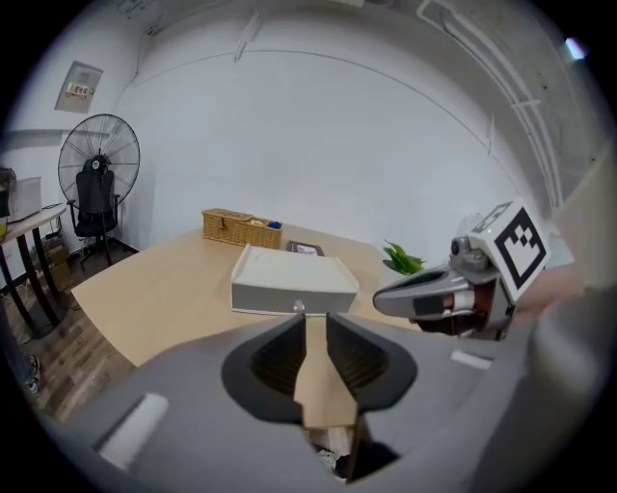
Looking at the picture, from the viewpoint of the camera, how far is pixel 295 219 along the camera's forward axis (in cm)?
101.9

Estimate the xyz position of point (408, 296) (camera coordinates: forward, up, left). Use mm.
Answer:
(126, -52, -98)

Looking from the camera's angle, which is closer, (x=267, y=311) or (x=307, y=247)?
(x=267, y=311)

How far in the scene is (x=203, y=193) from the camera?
94.5 cm

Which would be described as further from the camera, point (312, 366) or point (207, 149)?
point (207, 149)

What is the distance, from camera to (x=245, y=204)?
0.981 meters

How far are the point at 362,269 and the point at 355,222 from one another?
52.6cm

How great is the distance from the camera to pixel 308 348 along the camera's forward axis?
20.9cm

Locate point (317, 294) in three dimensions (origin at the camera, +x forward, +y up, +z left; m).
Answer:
(0.260, -0.091, -0.013)

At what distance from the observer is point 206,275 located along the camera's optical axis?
303 mm

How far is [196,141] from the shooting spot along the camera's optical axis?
80.7 cm

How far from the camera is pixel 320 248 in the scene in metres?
0.656

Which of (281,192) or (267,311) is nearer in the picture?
(267,311)

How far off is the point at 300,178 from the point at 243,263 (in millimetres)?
828

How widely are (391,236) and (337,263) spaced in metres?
0.902

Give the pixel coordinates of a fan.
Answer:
[99, 159]

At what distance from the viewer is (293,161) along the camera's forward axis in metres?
0.891

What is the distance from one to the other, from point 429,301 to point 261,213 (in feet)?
3.433
